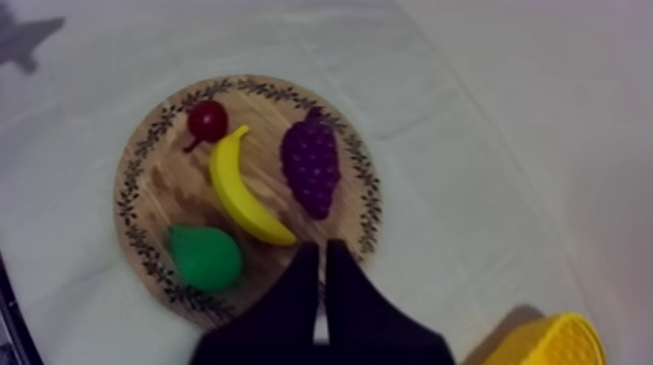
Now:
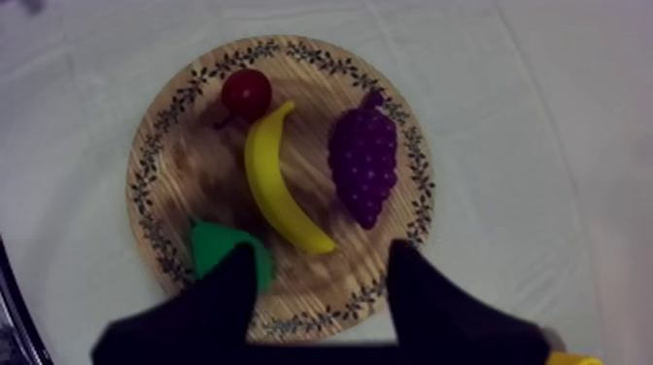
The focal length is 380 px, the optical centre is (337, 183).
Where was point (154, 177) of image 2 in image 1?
[137, 194]
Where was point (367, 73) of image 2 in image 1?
[307, 96]
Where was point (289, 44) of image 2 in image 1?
[239, 81]
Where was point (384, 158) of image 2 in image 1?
[326, 156]
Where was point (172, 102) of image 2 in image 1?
[148, 134]
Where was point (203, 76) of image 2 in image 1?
[172, 112]
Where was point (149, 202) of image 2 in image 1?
[133, 215]
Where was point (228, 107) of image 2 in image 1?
[194, 133]
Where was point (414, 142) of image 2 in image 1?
[354, 146]
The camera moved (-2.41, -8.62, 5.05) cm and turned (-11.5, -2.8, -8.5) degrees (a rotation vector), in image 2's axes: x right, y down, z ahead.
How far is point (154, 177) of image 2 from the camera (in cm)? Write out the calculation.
Same point in image 1: (137, 194)
Lens distortion: too large to triangulate
Estimated depth ~ 32.0 cm
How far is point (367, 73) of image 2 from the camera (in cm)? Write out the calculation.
Same point in image 1: (307, 96)
Lens distortion: small
With the camera's turn undone = (307, 96) rotated by (11.5, 2.8, 8.5) degrees = (344, 9)
Disparity in y = 9 - 73 = -64 px
Pixels from centre = 9 - 183 = -174 px
Depth = (focal length * move down - pixels from centre * move ahead) / disparity = (380 * (-8.62) - (-174) * 5.05) / (-64) = (-3275.6 - (-878.7)) / (-64) = -2396.9 / (-64) = 37.5 cm
